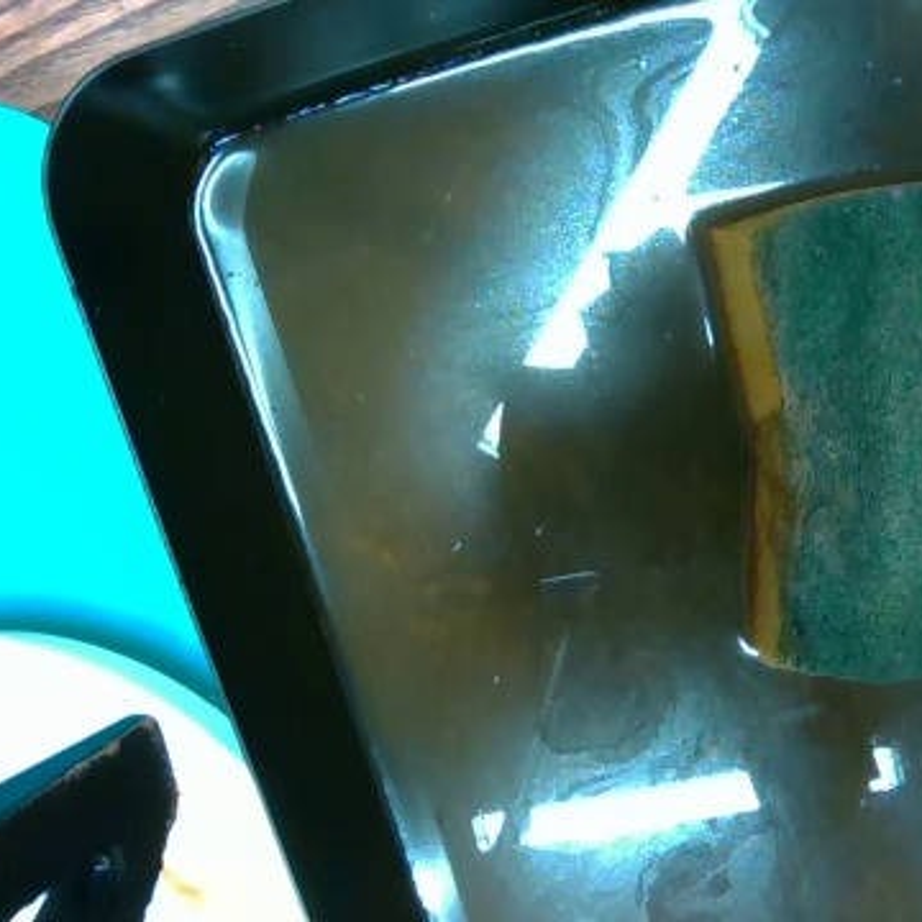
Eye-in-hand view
The approach depth from the fingertips to the green-topped sponge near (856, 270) is about 3.1 inches.
From the hand's current position, the green-topped sponge is to the right.
